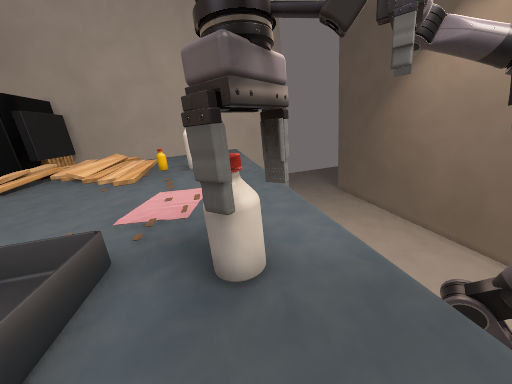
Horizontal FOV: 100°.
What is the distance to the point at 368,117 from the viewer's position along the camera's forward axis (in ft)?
7.242

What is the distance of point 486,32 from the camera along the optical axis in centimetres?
49.2

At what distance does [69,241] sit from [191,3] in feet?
8.319

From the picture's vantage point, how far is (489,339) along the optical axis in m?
0.148

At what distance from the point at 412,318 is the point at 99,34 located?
278.0cm

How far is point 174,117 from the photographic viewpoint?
2.232 meters

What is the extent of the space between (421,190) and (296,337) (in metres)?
2.057

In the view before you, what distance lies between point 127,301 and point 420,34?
0.806 metres

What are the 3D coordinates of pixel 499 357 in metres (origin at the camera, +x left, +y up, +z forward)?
(-0.153, -0.104, 0.136)

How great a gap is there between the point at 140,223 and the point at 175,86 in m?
2.151

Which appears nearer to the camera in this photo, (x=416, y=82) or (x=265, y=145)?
(x=265, y=145)

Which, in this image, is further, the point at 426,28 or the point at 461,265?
the point at 461,265

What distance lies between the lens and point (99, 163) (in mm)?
1179

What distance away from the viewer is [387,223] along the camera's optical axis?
75.35 inches

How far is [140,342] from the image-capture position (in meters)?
0.172

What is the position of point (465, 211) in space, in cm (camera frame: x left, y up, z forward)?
(-140.5, -13.1, 145.2)

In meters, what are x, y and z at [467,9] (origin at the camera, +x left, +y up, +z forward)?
(-1.246, 1.075, 1.276)

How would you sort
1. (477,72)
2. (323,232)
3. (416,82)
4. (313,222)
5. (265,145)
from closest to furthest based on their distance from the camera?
(265,145) → (323,232) → (313,222) → (477,72) → (416,82)

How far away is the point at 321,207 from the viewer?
2415mm

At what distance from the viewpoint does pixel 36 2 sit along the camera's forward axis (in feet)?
5.919

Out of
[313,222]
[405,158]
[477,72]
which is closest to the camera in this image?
[313,222]

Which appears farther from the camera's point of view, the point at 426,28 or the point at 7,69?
the point at 7,69

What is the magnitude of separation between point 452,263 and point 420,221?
517 mm
